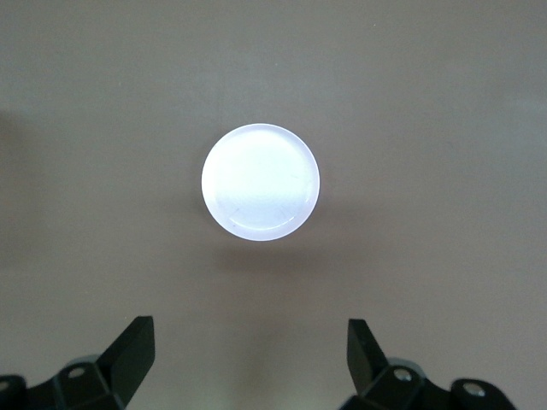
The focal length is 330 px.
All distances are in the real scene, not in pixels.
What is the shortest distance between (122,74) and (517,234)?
0.692 meters

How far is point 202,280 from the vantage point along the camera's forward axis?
0.556m

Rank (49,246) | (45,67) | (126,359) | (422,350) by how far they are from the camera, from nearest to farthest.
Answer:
(126,359) → (45,67) → (49,246) → (422,350)

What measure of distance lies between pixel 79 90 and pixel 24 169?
0.505 feet

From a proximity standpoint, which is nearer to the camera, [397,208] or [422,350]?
[397,208]

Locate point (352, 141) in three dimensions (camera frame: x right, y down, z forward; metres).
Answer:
(0.121, -0.103, 0.522)

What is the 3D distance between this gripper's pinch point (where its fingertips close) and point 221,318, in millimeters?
436

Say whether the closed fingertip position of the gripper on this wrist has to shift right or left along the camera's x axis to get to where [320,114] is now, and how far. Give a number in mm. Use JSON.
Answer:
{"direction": "right", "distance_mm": 80}

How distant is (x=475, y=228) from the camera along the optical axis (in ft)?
1.823

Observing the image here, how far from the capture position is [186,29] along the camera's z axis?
48.4cm

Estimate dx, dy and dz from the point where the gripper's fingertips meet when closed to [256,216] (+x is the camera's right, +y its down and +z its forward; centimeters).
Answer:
(-2.0, -4.3, 36.8)

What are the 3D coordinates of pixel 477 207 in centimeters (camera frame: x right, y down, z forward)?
(33.7, 0.3, 54.9)

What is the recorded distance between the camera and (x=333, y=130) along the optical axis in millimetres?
518

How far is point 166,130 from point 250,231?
20.5 centimetres

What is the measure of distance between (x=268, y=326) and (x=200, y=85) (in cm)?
41.3

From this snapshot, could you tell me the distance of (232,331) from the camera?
57.6cm

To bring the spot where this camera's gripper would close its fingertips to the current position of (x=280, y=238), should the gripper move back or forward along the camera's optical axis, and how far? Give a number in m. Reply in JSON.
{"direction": "forward", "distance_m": 0.384}

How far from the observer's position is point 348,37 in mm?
493

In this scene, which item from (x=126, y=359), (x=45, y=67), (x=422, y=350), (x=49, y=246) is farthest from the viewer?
(x=422, y=350)

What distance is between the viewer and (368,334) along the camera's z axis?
13.0cm

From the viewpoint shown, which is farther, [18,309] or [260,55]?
[18,309]

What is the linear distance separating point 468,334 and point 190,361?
502mm

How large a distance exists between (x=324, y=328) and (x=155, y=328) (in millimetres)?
293

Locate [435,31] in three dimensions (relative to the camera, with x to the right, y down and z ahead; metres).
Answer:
(0.242, -0.265, 0.495)

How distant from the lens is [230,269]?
1.819 ft

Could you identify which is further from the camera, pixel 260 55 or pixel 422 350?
pixel 422 350

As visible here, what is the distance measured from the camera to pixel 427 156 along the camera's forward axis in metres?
0.530
